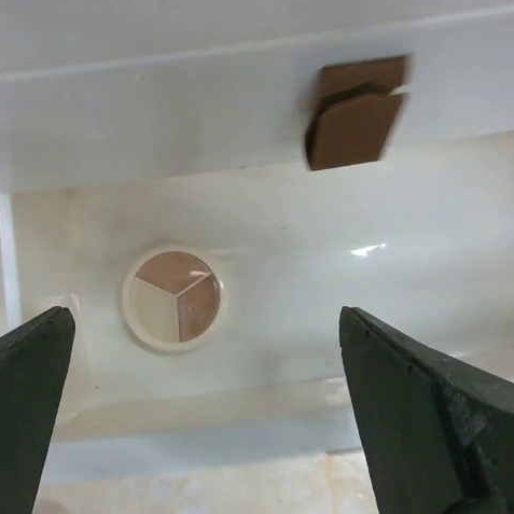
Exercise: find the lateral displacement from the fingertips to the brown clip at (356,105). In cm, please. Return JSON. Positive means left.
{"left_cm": -3.6}
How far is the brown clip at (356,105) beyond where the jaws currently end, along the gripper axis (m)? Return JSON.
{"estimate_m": 0.018}
